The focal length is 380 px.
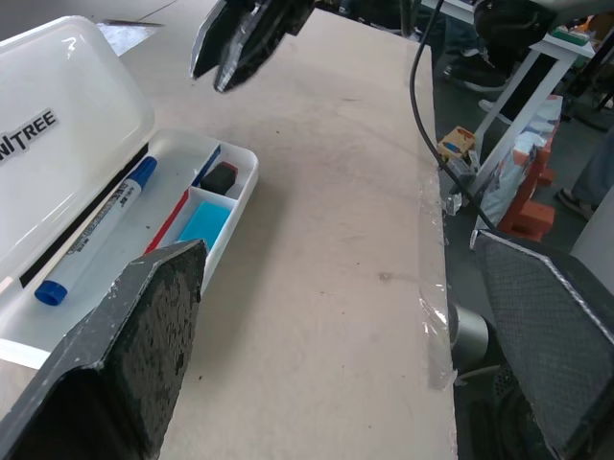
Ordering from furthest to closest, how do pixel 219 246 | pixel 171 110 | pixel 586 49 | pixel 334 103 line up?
1. pixel 586 49
2. pixel 334 103
3. pixel 171 110
4. pixel 219 246

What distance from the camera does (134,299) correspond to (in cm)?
6.5

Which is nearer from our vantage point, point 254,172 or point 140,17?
point 254,172

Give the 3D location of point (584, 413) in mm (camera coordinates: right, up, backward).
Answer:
(45, -29, -61)

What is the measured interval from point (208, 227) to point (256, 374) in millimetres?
97

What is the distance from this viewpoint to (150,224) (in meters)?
0.246

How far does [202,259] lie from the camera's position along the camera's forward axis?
0.320ft

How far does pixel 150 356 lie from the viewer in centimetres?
6.7

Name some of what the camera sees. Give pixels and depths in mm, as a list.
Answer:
- blue cap [52, 292]: 188 mm
- very slim red marker [168, 221]: 245 mm

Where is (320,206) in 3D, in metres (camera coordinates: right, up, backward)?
(0.010, 0.020, -0.297)

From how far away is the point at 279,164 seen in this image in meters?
0.321

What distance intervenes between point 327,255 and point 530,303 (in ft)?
0.631

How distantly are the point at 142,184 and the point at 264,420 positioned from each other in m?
0.175

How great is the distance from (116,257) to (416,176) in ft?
0.860

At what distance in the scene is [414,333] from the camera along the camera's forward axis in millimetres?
236

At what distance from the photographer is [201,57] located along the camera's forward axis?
0.228m

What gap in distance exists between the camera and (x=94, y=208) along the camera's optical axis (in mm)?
237

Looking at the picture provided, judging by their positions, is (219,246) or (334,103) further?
(334,103)
